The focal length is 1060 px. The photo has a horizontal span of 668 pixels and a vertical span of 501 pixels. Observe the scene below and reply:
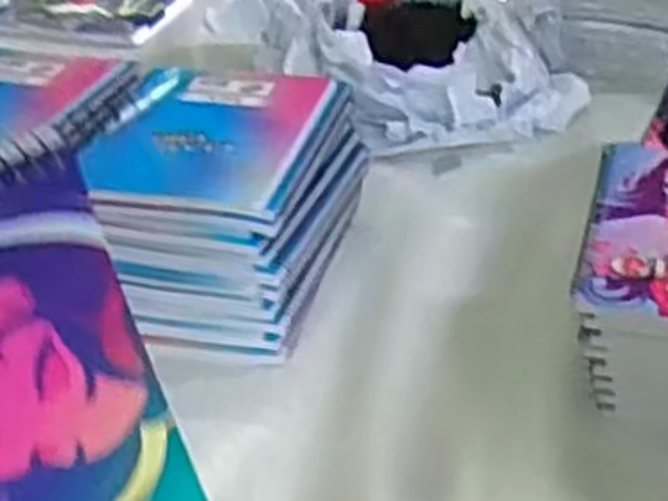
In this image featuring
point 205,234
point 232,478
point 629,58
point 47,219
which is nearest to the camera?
point 47,219

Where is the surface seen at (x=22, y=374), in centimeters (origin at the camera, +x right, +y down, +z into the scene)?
(-10.0, 4.0, 34.3)

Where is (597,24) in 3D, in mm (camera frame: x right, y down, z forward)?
(257, -220, 1044)

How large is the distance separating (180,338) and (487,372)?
205 millimetres

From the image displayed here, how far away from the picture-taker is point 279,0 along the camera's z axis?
104.1cm

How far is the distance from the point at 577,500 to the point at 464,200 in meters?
0.354

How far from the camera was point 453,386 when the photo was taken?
2.256ft

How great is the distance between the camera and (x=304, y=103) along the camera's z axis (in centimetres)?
80.1

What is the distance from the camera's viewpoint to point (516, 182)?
922 mm

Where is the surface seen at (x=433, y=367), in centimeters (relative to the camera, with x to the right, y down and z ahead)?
(6.7, 7.8, 70.9)

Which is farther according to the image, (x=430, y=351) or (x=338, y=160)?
(x=338, y=160)

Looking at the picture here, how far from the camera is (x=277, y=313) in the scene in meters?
0.718

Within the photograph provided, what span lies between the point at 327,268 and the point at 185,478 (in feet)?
1.453

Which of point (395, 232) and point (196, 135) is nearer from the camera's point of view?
point (196, 135)

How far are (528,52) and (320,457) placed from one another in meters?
0.528

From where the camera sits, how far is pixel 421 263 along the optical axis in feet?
2.681

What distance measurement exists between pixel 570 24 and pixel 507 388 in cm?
49.1

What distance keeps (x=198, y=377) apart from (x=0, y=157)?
0.389 metres

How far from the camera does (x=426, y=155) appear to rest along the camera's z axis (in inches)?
37.97

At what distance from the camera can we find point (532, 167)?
3.079 feet

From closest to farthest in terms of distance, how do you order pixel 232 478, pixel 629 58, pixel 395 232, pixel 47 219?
1. pixel 47 219
2. pixel 232 478
3. pixel 395 232
4. pixel 629 58

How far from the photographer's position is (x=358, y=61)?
950 mm

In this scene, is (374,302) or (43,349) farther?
(374,302)
